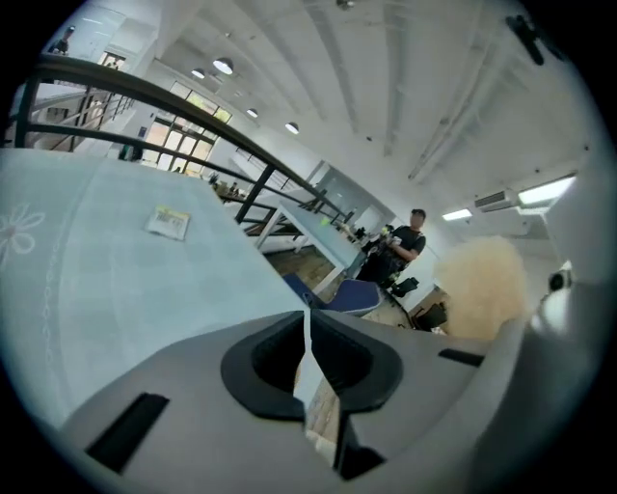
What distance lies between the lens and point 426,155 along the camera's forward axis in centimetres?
247.0

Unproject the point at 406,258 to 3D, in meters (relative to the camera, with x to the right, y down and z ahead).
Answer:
(1.240, 0.208, 1.574)

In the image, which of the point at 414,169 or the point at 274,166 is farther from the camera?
the point at 414,169

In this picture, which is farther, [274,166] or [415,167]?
[415,167]

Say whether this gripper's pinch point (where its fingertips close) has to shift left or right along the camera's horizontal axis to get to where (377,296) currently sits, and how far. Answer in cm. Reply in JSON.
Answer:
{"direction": "right", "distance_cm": 36.2}

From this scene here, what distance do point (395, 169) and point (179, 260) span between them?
5664 mm

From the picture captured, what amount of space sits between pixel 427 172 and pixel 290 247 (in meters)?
3.995

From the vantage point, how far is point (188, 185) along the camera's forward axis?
1.404 ft

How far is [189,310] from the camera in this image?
180 millimetres

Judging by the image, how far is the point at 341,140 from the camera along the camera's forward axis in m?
4.700

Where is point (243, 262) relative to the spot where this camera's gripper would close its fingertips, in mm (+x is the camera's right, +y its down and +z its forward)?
(-167, 2, 243)

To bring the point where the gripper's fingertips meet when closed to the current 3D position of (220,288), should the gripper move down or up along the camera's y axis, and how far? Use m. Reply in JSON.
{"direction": "down", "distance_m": 0.040}

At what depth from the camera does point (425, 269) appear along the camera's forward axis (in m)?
4.016

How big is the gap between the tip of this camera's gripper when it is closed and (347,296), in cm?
87.0

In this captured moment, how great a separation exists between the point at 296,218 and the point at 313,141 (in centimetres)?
547.6

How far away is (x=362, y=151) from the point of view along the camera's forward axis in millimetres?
4489

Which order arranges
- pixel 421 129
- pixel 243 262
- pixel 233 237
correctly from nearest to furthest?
pixel 243 262 < pixel 233 237 < pixel 421 129

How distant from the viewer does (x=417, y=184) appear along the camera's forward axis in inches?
153.92

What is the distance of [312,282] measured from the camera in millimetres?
2028

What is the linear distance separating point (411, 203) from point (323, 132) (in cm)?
416.9

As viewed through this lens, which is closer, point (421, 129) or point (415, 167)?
point (421, 129)

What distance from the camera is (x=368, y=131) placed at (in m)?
3.858

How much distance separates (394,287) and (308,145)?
6046 mm

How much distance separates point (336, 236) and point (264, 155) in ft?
3.667

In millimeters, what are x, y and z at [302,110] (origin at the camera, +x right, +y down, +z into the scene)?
(-134, -5288, 4693)

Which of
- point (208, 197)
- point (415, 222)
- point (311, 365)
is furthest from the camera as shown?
point (415, 222)

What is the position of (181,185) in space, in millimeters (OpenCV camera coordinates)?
(-432, -194, 398)
